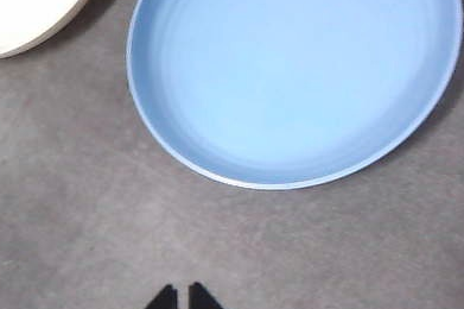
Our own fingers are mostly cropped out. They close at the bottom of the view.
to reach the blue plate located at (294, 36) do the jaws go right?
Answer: Yes
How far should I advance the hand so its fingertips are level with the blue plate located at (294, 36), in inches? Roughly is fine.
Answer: 10 in or so.
